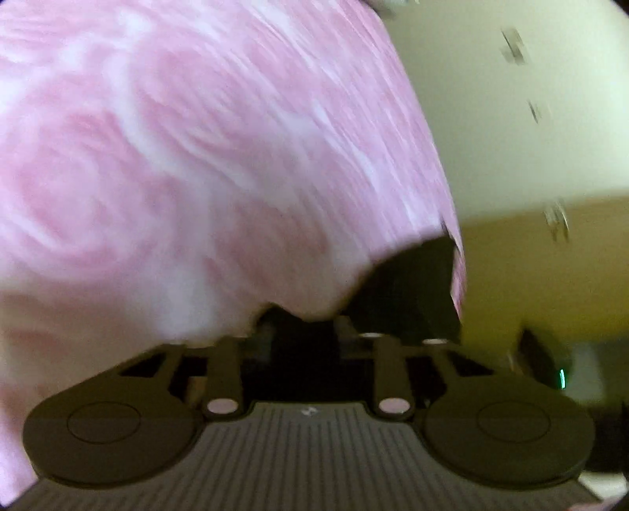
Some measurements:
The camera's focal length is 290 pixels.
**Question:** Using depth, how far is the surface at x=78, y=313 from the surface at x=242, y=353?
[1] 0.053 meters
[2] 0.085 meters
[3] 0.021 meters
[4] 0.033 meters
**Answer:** 2

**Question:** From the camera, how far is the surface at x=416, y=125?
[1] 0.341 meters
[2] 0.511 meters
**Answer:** 2

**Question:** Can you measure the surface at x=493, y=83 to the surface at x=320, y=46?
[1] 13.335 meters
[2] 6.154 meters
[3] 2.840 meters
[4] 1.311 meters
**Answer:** 4

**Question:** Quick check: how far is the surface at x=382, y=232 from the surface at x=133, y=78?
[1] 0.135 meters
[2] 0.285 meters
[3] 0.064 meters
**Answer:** 2

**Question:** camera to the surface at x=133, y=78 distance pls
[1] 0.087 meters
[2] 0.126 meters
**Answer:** 2

